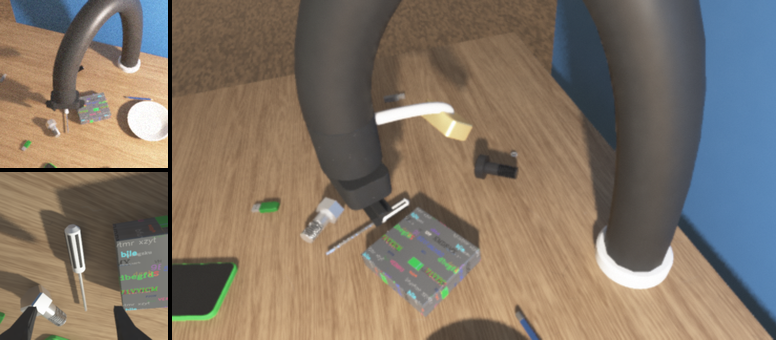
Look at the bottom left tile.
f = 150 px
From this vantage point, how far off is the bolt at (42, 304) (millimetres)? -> 174 millimetres.
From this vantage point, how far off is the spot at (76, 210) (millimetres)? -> 124 millimetres.
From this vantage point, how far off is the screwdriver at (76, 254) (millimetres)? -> 137 millimetres.
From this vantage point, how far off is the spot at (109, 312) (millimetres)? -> 225 millimetres.
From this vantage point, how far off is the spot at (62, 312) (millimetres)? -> 206 millimetres.
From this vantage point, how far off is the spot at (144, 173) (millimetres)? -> 104 millimetres.
